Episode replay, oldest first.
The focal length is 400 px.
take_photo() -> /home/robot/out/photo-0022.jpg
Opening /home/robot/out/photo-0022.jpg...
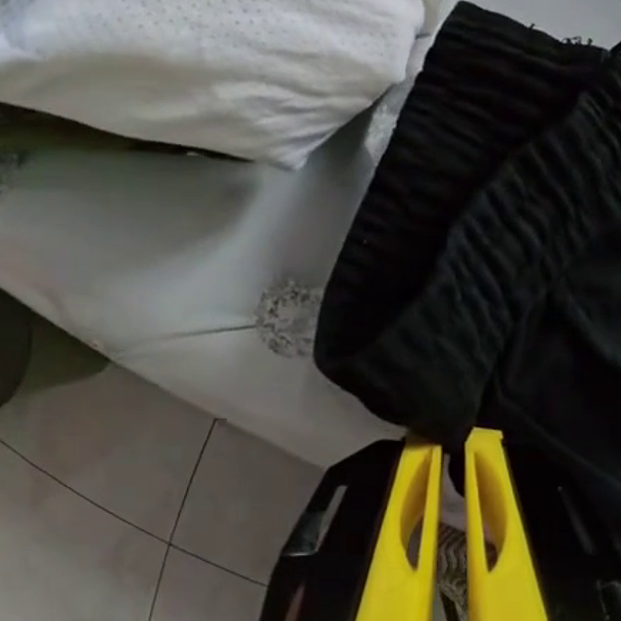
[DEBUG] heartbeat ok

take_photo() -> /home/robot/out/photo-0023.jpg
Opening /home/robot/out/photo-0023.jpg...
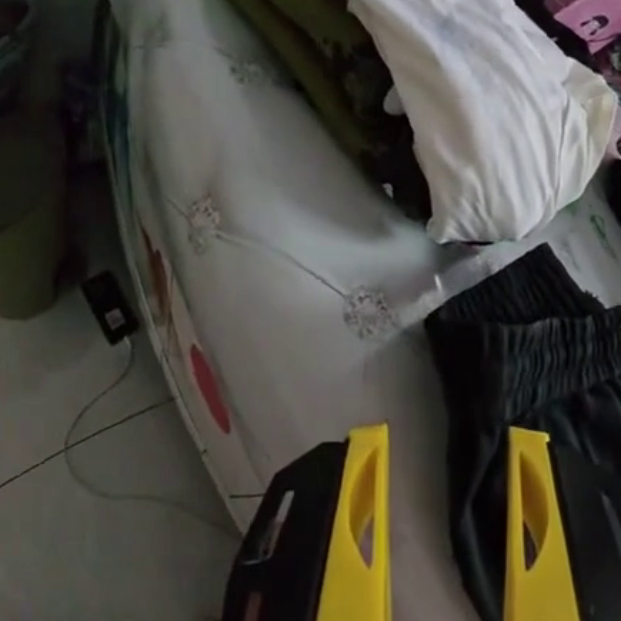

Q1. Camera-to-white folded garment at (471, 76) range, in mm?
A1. 229 mm

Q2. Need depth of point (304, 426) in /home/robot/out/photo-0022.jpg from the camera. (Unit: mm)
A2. 226 mm

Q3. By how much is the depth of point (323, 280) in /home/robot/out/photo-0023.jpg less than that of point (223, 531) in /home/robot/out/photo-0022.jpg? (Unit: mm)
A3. 852 mm

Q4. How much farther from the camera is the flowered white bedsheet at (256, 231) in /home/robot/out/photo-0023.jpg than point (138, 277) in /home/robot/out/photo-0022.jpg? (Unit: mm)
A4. 58 mm

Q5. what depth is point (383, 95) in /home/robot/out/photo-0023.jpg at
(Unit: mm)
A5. 272 mm

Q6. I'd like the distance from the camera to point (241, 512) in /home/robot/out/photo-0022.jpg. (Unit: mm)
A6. 1135 mm

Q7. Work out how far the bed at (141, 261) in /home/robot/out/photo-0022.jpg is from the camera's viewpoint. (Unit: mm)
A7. 225 mm

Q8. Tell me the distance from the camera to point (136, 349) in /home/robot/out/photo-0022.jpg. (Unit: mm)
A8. 238 mm

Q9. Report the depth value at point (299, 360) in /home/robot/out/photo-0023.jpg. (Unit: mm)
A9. 262 mm

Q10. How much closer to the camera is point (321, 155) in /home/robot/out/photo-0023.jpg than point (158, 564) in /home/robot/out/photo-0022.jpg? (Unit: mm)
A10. 809 mm

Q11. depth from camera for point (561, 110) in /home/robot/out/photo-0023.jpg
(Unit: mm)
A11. 276 mm

